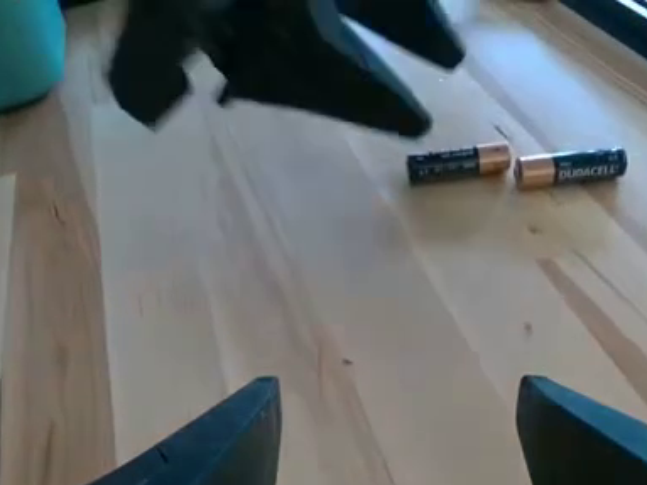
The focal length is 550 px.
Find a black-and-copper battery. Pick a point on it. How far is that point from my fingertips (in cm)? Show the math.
Where the fingertips would meet: pixel (408, 397), depth ≈ 10.9 cm
Black-and-copper battery: pixel (477, 161), depth ≈ 25.9 cm
Forward = object depth − fingertip depth = 25.9 − 10.9 = 15.0 cm
Right of the fingertips ≈ 4.7 cm
Down from the fingertips ≈ -8.6 cm
Total distance = √(forward² + right² + down²) = √(15.0² + 4.7² + (-8.6)²) = 17.9 cm
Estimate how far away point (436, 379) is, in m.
0.200
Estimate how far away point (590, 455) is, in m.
0.079
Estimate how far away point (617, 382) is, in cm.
19.2
